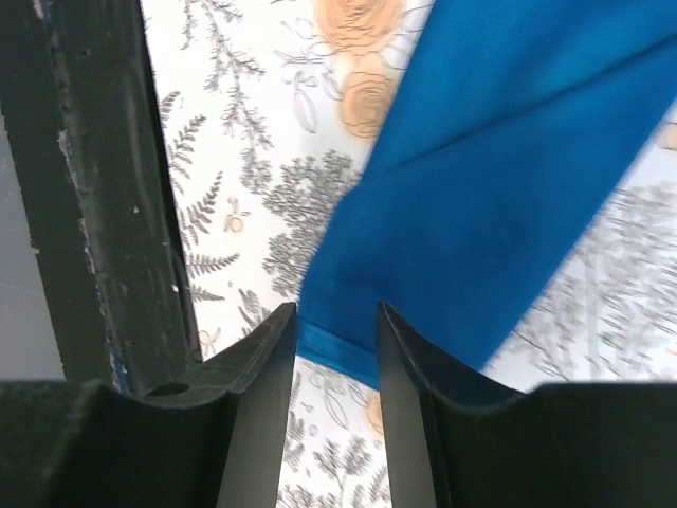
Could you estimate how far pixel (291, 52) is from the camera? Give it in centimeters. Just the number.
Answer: 18.4
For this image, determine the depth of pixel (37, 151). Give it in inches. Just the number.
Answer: 10.2
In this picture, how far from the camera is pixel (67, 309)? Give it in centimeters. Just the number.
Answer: 28.3
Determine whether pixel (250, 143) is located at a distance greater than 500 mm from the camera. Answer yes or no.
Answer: no
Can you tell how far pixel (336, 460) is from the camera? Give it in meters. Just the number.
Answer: 0.226
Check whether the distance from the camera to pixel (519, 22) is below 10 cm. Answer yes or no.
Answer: no
